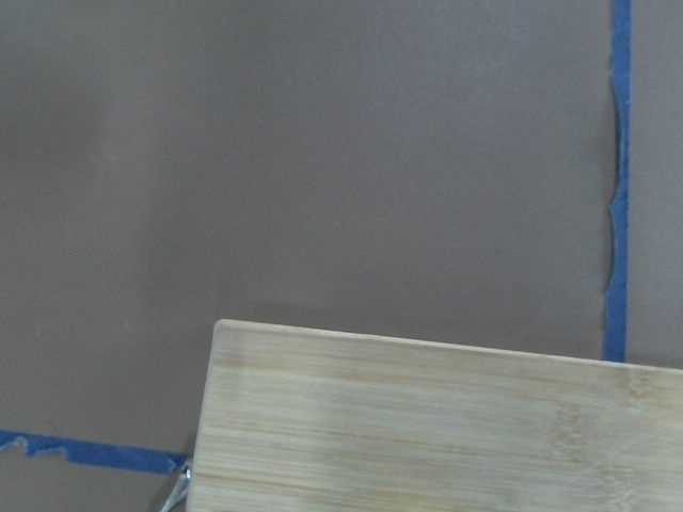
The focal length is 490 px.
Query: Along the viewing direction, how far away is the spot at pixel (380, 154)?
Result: 25.1 cm
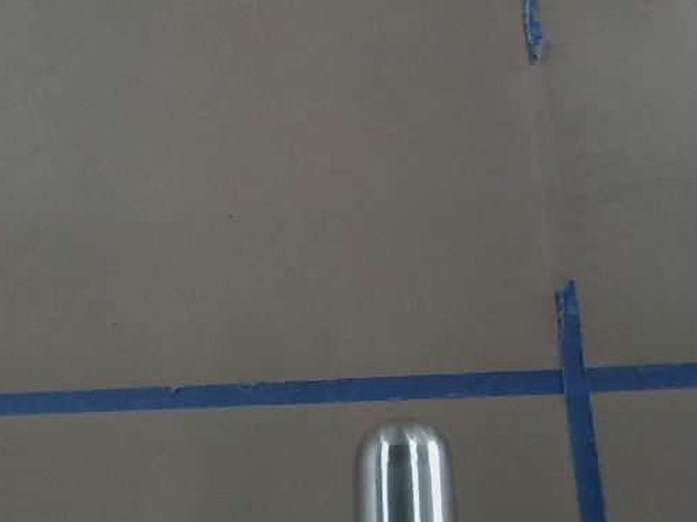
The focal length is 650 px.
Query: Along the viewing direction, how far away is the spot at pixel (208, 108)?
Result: 31.8 cm
